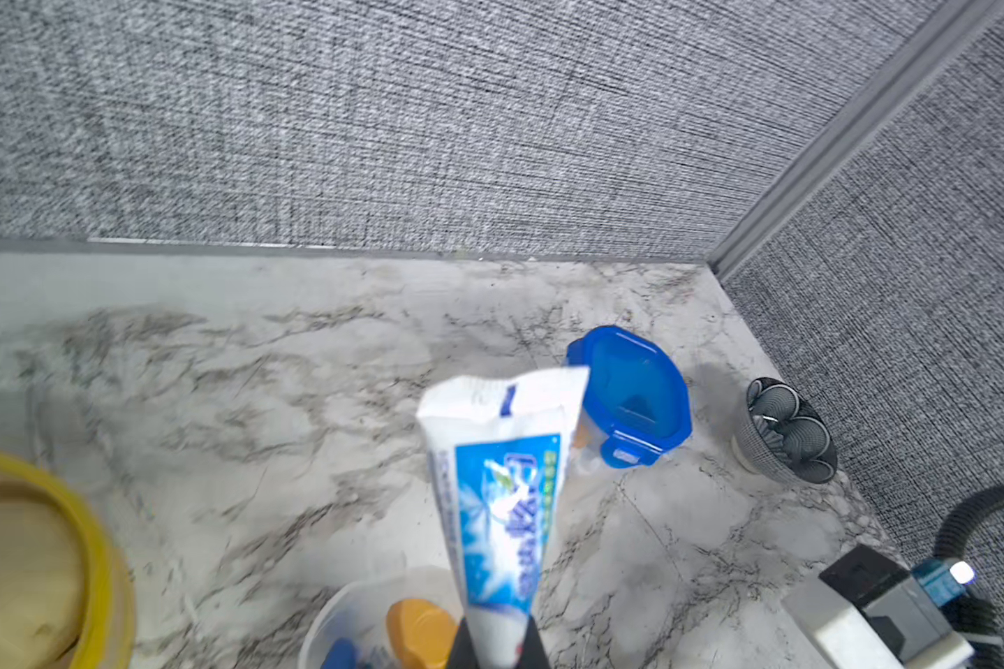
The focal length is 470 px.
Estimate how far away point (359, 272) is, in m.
0.433
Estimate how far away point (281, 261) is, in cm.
40.5
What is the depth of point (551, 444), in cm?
6.6
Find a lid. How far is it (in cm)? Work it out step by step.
Pixel: (635, 402)
Opposite edges: (606, 325), (657, 456)
Size in the image = sqrt((657 - 606)**2 + (456 - 325)**2) = 141 px
Physical size ~ 8.2 cm
Depth = focal length * physical size / size in the image = 470 * 8.2 / 141 = 27.3 cm
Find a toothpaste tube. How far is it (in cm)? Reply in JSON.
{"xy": [496, 443], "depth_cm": 6.5}
